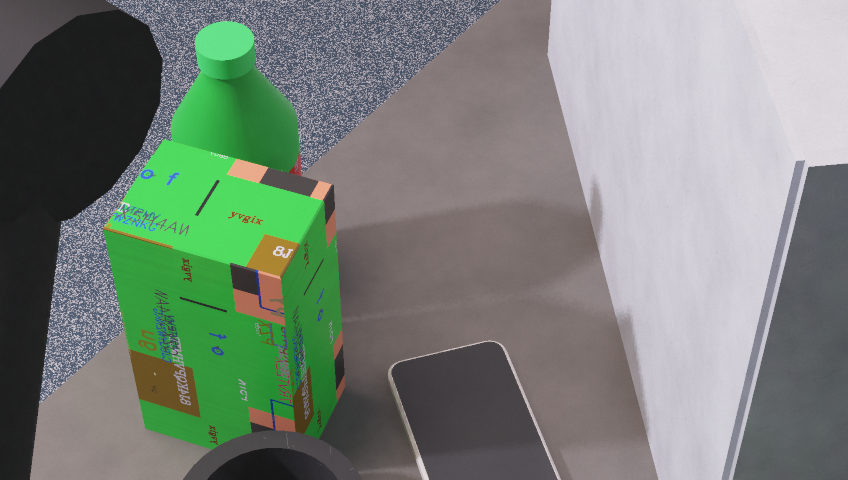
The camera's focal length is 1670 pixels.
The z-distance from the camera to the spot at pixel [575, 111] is 105.0 centimeters.
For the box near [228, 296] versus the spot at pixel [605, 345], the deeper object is the spot at pixel [605, 345].
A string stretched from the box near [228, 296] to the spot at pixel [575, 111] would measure 32.6 centimeters.
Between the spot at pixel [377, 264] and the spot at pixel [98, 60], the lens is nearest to the spot at pixel [98, 60].
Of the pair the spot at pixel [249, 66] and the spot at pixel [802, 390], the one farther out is the spot at pixel [249, 66].
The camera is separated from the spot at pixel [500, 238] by 102.2 centimeters.
